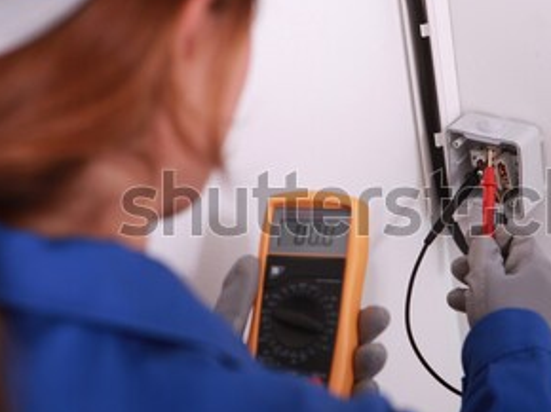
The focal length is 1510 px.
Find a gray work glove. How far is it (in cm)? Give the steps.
Position in the image: (367, 321)
Edges: (223, 283), (386, 359)
Span in the image = sqrt((386 - 223)^2 + (359 - 283)^2) = 180 px
Real span: about 15.7 cm
Depth = focal length * real span / span in the image = 1510 * 15.7 / 180 = 131.7 cm
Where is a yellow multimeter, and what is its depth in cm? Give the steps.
Position in the image: (312, 287)
Edges: (308, 378), (316, 192)
Span in the image = sqrt((316 - 308)^2 + (378 - 192)^2) = 186 px
Real span: about 16.2 cm
Depth = focal length * real span / span in the image = 1510 * 16.2 / 186 = 131.5 cm
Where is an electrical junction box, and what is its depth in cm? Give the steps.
Position in the image: (508, 156)
Edges: (453, 124), (544, 194)
Span in the image = sqrt((544 - 453)^2 + (194 - 124)^2) = 115 px
Real span: about 11.4 cm
Depth = focal length * real span / span in the image = 1510 * 11.4 / 115 = 149.7 cm
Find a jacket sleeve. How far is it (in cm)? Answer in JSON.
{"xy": [517, 409], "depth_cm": 116.0}
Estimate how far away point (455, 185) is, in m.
1.542
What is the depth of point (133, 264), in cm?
100.1
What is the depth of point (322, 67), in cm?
140.3
